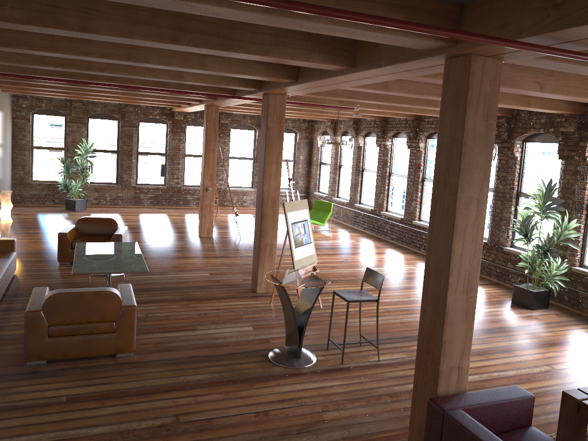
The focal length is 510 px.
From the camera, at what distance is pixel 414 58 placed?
395 cm

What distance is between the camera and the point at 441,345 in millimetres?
3776

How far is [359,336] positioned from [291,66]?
3.47 meters

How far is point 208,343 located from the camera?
5898 millimetres

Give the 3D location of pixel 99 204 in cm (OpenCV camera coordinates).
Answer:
(-598, 24, 1565)

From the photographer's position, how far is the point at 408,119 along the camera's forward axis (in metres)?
12.1

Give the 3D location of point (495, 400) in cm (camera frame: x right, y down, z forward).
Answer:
(149, 150, 376)

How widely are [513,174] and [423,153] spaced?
2.90 meters

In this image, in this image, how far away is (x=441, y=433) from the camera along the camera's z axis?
11.8 ft

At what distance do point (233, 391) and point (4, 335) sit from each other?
9.41 feet

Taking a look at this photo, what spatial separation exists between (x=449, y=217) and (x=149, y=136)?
1379 cm

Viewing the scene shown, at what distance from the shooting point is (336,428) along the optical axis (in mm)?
4317

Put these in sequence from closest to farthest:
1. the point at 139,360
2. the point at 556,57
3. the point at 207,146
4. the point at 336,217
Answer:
1. the point at 556,57
2. the point at 139,360
3. the point at 207,146
4. the point at 336,217

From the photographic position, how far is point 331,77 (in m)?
5.35

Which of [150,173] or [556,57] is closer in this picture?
[556,57]

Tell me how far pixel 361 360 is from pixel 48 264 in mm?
5908

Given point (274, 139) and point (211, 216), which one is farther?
point (211, 216)

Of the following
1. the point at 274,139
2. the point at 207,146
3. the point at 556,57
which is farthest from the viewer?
the point at 207,146

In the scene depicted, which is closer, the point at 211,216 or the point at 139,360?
the point at 139,360

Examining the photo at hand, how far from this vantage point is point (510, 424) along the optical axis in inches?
150

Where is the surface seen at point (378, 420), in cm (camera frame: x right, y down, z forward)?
(75, 197, 450)

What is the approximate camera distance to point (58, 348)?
513 centimetres

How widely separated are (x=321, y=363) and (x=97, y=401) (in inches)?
90.9
